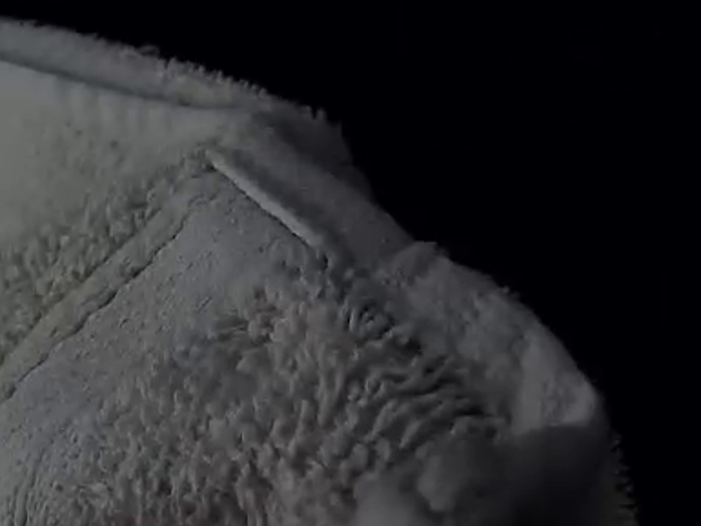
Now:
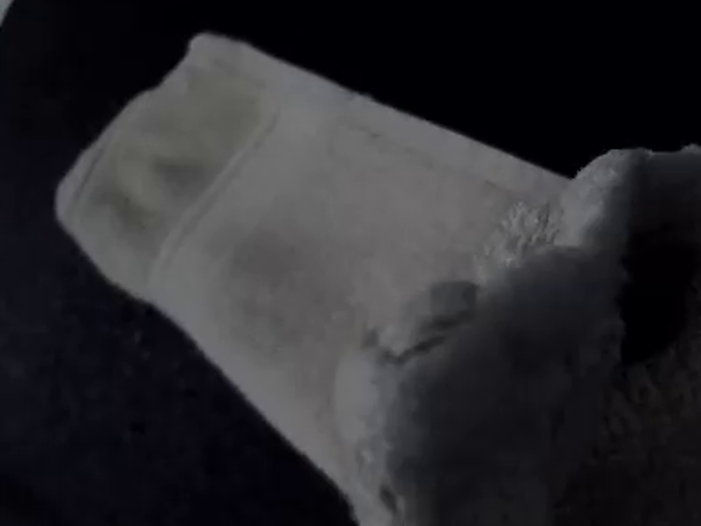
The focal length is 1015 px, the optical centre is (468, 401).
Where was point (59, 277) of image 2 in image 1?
out of view
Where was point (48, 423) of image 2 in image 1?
out of view
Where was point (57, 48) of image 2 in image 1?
out of view
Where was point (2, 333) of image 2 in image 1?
out of view
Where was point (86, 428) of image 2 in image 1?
out of view
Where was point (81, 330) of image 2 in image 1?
out of view
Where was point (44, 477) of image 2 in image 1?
out of view
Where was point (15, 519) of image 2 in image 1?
out of view
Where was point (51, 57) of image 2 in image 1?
out of view
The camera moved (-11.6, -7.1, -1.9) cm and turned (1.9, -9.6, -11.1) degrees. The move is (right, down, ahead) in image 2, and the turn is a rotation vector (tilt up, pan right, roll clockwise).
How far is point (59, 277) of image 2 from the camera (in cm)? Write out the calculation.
Same point in image 1: out of view, so can't triangulate
Depth ≈ 39.7 cm
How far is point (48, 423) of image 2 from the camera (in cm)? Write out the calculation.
Same point in image 1: out of view, so can't triangulate
Depth ≈ 38.0 cm
